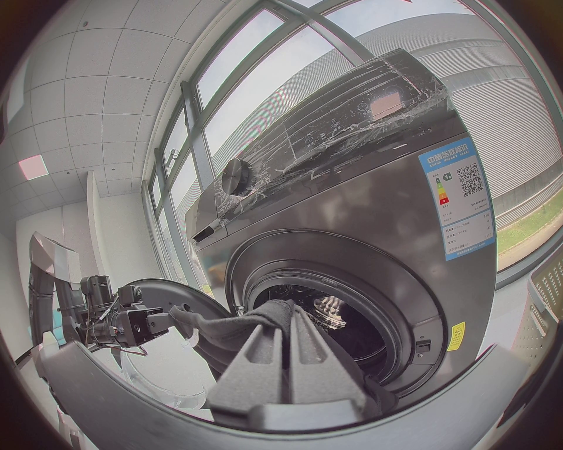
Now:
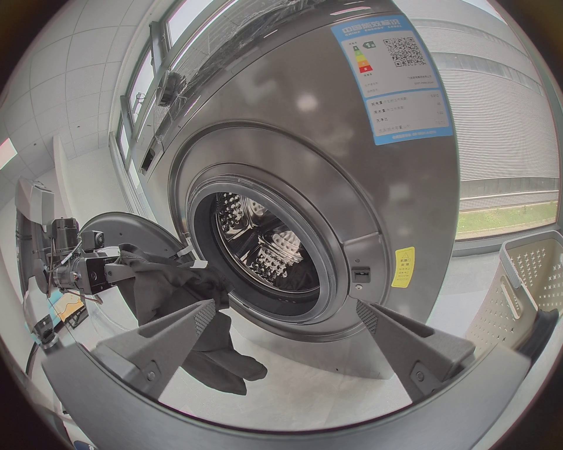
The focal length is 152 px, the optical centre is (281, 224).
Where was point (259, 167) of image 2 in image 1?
[343, 270]
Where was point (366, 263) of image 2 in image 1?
[428, 337]
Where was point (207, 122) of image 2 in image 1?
[290, 224]
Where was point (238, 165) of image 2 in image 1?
[320, 265]
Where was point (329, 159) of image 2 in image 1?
[410, 271]
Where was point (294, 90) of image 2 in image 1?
[387, 215]
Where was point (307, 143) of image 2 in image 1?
[394, 259]
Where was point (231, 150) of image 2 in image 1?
[314, 253]
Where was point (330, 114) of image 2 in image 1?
[415, 238]
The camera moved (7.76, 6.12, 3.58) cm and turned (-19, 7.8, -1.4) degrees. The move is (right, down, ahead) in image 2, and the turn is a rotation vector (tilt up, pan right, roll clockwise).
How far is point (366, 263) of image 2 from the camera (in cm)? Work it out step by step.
In image 1: (428, 337)
Lens distortion: too large to triangulate
Depth ≈ 15.3 cm
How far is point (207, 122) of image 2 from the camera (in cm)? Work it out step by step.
In image 1: (290, 224)
Lens distortion: too large to triangulate
Depth ≈ 15.6 cm
